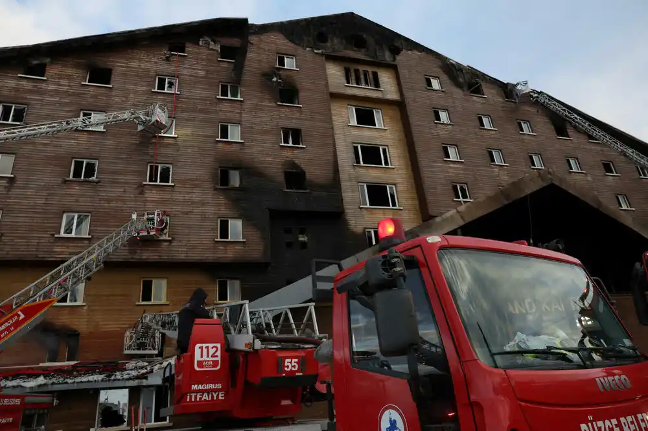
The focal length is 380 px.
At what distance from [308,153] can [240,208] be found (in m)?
5.52

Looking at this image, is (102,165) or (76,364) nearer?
(76,364)

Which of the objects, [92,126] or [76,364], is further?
[92,126]

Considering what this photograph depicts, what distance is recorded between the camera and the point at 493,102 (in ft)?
97.9

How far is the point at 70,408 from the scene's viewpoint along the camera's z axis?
14.0 m

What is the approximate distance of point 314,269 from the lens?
435 centimetres

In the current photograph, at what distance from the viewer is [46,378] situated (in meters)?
12.7

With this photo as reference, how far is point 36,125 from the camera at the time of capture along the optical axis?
57.2 ft

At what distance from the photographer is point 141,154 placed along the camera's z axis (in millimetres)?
20109

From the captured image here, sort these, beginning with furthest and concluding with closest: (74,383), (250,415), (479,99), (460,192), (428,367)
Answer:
(479,99) > (460,192) > (74,383) > (250,415) > (428,367)

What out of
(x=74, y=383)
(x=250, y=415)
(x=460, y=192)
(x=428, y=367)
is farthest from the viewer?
(x=460, y=192)

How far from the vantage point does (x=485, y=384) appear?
2.45 m

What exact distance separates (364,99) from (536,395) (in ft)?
86.3

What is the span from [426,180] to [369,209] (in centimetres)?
443

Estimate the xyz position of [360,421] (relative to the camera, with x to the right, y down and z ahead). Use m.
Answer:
(0.32, 1.81, 3.34)

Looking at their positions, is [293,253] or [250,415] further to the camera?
[293,253]

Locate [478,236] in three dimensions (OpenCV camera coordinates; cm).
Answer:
(427, 58, 1048)

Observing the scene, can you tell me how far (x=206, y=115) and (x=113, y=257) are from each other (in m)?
9.54

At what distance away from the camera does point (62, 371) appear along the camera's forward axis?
13742 millimetres

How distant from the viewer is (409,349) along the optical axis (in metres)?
2.55

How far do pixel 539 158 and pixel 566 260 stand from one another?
28397mm

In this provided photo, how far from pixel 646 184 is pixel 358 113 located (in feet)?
75.2

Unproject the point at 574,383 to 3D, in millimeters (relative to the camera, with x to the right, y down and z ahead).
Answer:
(1680, 1128, 2545)
